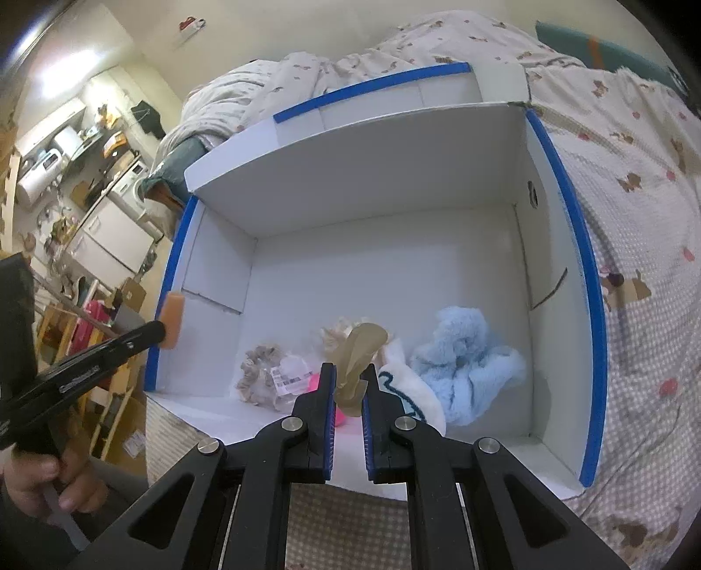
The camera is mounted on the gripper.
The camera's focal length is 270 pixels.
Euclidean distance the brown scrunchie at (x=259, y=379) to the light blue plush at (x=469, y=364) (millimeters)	211
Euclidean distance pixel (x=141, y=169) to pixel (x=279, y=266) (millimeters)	3074
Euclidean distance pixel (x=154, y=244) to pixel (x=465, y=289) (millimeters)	2946
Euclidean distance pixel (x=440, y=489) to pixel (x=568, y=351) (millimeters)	118
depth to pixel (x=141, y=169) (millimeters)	2000
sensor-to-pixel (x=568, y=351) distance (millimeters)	111
